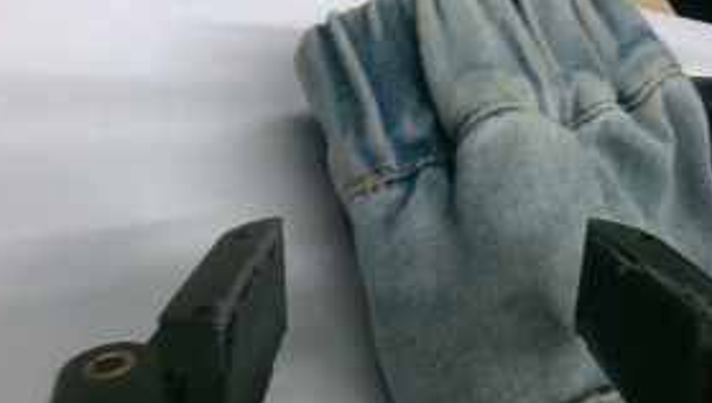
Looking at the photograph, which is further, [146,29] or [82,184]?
[146,29]

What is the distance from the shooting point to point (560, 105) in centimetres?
14.3

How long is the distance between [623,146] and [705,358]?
0.310 feet

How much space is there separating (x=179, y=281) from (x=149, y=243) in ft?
0.037

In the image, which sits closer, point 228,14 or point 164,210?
point 164,210

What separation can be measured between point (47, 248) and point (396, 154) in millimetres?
77

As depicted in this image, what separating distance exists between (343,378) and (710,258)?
0.391 feet

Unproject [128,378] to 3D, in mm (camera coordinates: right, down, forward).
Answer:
(-24, 19, 60)

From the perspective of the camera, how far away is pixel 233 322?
0.069 metres

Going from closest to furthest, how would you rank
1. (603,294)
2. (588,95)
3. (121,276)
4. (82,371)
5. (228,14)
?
1. (82,371)
2. (603,294)
3. (121,276)
4. (588,95)
5. (228,14)

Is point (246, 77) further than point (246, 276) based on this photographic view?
Yes

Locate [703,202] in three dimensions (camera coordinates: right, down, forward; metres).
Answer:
(0.106, 0.000, 0.163)

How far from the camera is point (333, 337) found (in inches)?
5.58

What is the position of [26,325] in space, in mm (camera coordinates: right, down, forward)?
(-65, 24, 110)

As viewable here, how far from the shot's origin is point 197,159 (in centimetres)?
14.7

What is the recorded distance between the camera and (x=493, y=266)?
105 millimetres

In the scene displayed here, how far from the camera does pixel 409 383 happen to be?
0.128 metres

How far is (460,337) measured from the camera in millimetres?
113

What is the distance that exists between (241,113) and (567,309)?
0.105 metres

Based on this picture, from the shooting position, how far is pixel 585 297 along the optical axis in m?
0.095

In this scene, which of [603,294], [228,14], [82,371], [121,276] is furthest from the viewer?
[228,14]

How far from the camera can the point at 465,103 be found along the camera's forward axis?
13.0cm

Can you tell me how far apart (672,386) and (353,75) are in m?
0.087
